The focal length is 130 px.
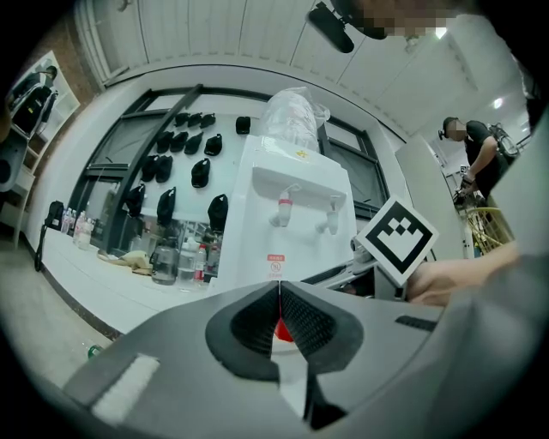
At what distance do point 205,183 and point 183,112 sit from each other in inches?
41.41

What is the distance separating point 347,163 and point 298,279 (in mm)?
1466

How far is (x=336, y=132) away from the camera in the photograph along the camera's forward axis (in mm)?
1526

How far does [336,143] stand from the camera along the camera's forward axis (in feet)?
4.21

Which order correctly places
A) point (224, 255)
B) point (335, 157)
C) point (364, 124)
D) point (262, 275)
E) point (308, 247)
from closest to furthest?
point (224, 255), point (262, 275), point (308, 247), point (335, 157), point (364, 124)

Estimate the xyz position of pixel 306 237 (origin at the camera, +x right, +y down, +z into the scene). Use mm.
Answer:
(64, 41, 271)

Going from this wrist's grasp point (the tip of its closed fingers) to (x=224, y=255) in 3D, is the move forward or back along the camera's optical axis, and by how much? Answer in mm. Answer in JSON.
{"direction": "forward", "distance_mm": 71}

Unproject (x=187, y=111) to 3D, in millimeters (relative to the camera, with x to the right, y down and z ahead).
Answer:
(-1010, -1212, 1036)

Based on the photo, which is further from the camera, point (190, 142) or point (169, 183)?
point (190, 142)

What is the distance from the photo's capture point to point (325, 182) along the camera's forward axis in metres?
0.28

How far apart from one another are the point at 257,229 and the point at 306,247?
0.356 ft

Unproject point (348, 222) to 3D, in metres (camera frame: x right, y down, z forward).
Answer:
(0.175, 0.011, 0.293)

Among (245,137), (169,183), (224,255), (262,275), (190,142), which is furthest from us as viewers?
(245,137)

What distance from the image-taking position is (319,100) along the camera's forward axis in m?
1.36

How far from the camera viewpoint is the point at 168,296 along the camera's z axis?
1.170 feet

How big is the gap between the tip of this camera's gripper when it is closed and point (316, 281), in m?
0.12

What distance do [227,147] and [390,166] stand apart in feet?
6.11

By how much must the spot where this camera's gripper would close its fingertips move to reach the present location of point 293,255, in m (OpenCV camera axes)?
(0.025, 0.020, 0.139)

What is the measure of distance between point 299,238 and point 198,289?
571 mm

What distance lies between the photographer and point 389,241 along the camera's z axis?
0.09 meters

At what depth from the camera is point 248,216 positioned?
231 millimetres

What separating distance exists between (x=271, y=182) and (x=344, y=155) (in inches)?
56.78

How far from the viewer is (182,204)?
80.1 centimetres

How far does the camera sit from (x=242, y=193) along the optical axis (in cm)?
21.7

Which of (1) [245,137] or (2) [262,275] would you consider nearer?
(2) [262,275]

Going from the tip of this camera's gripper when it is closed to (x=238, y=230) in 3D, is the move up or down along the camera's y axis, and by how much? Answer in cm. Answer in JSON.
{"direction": "up", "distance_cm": 3.4}

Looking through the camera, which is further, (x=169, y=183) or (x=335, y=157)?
(x=335, y=157)
